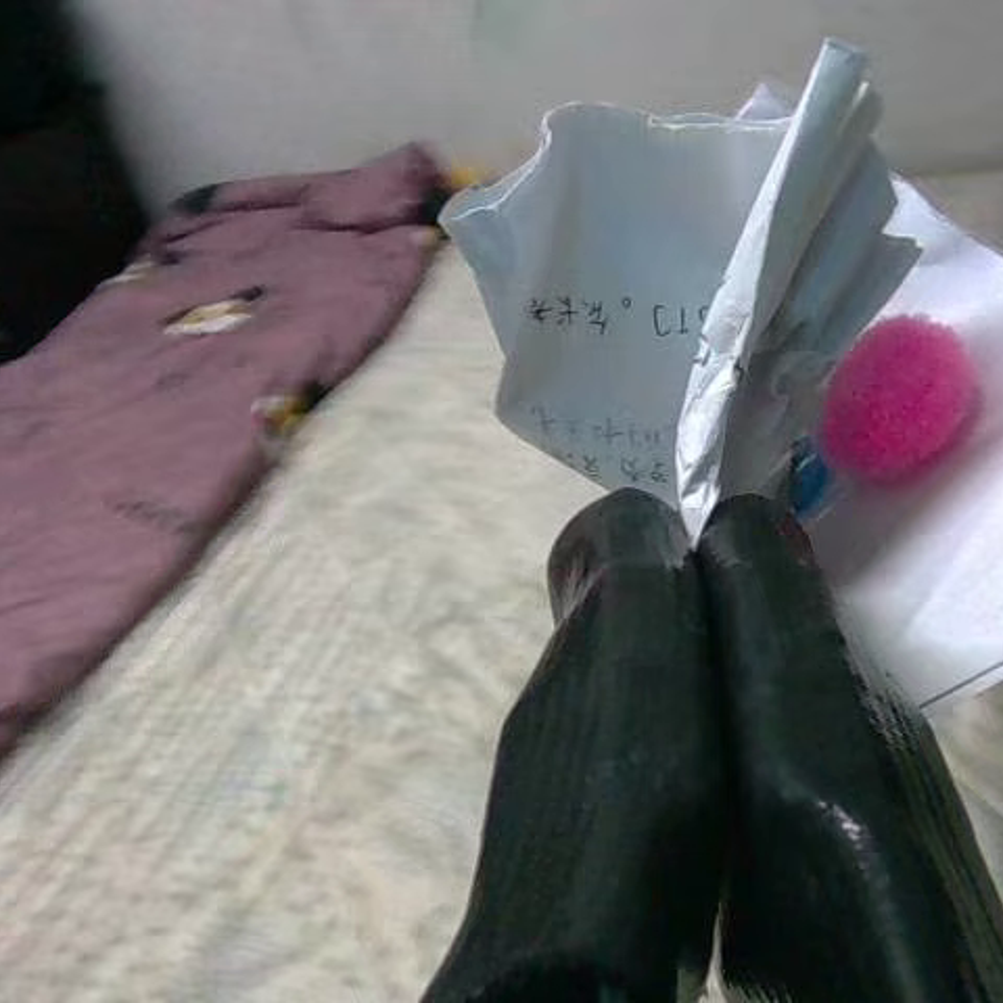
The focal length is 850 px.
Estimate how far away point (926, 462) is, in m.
0.111
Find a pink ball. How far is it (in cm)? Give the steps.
Location: (899, 402)
Edge pixels: (871, 479), (929, 318)
Apparent size = √((929 - 871)² + (479 - 318)²) = 171 px
True size ≈ 2.3 cm
Depth = focal length × true size / apparent size = 850 × 2.3 / 171 = 11.4 cm
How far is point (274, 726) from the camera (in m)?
0.532
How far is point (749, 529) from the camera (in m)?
0.087
